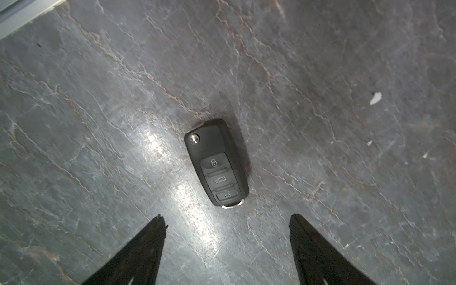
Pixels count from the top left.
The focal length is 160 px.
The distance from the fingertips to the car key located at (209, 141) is 5 cm.
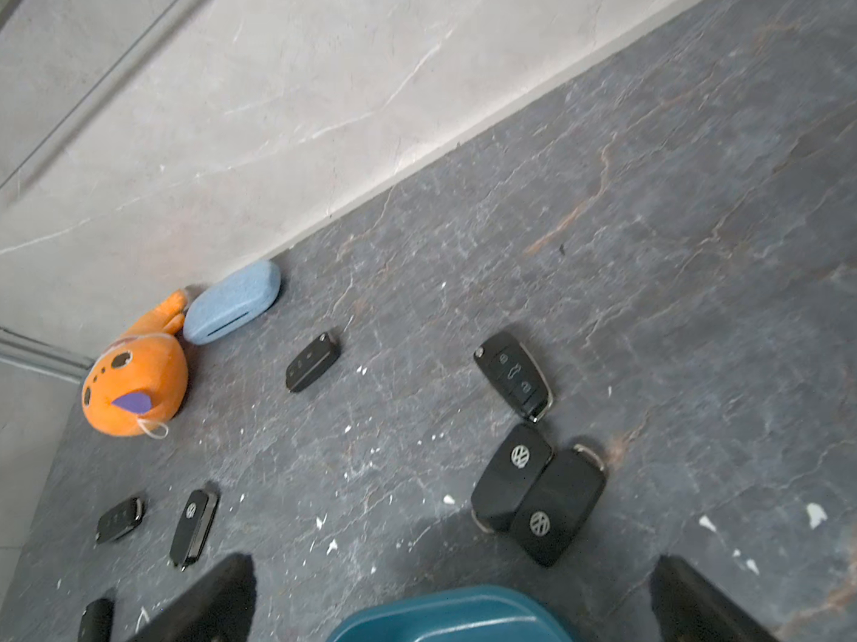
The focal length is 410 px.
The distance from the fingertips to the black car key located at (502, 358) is 21 cm.
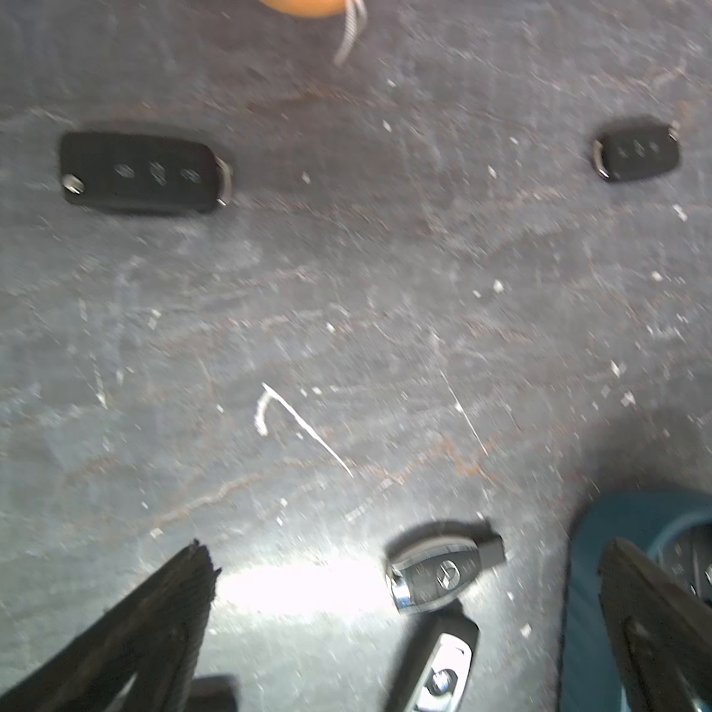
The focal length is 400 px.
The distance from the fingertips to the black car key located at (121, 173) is 20 cm.
